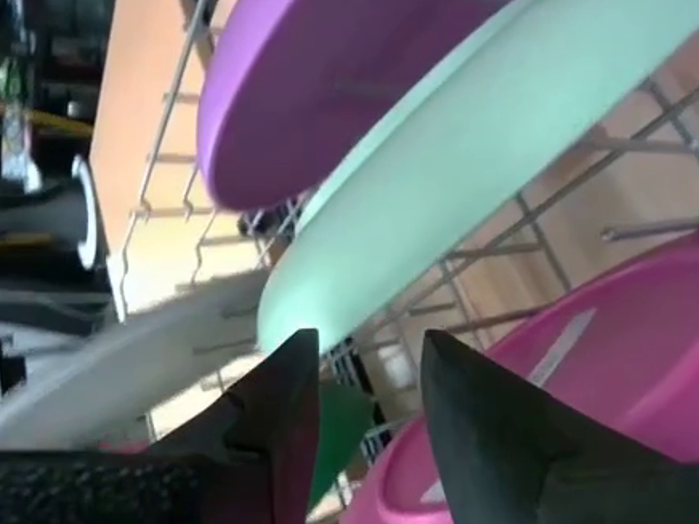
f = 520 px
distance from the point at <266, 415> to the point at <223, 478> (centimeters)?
Around 3.0 cm, point to point.
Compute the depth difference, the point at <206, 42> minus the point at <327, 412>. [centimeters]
I'd say 39.7 cm.
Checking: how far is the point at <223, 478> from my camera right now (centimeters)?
It's about 3.9 cm away.
